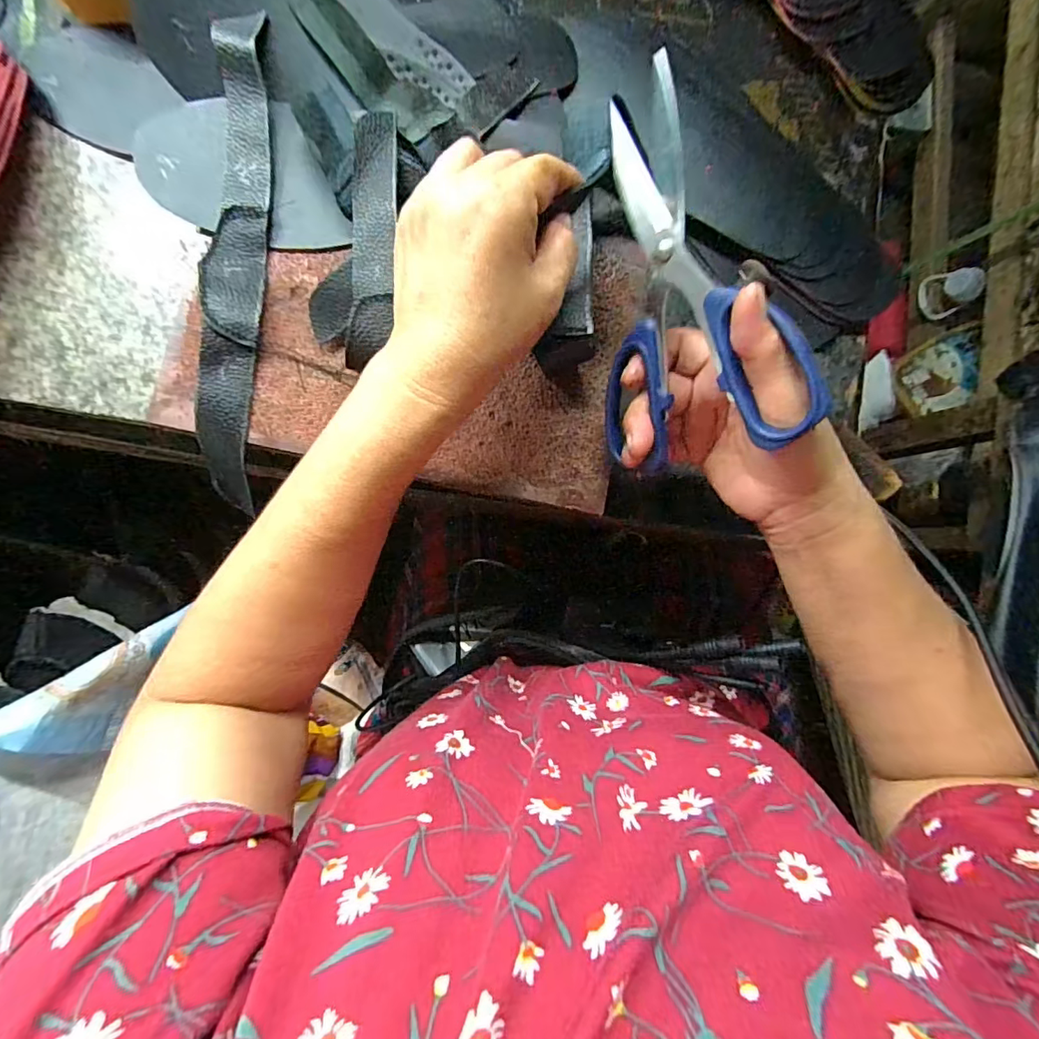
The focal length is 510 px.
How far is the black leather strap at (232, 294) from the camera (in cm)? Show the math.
Opposite edges: (245, 15), (226, 500)
Real size ≈ 29.1 cm
Size in pixels = √((245 − 226)² + (500 − 15)²) = 485 px
Distance from the camera = focal length × real size / size in pixels = 510 × 29.1 / 485 = 30.6 cm
